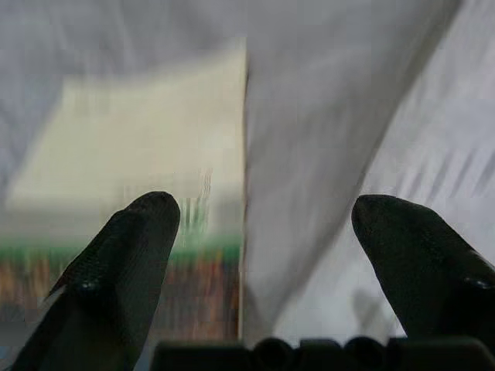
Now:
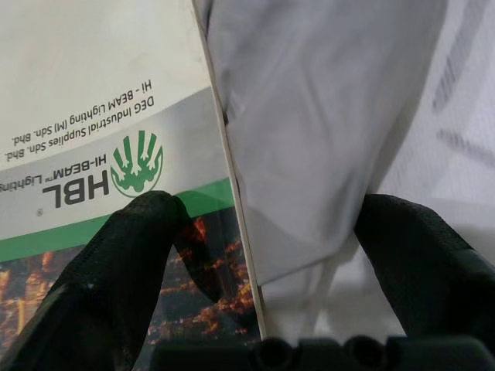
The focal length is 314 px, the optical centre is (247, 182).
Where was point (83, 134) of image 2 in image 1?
hidden
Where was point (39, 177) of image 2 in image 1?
hidden
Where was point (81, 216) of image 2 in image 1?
hidden
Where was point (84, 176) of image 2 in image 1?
hidden
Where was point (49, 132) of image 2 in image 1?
hidden
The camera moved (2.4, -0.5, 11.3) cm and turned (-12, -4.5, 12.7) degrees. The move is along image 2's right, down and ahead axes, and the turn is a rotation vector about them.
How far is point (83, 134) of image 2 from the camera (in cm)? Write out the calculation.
Same point in image 1: hidden, so can't triangulate
Estimated depth ≈ 12.3 cm
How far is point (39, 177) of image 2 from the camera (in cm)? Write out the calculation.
Same point in image 1: hidden, so can't triangulate
Estimated depth ≈ 12.4 cm
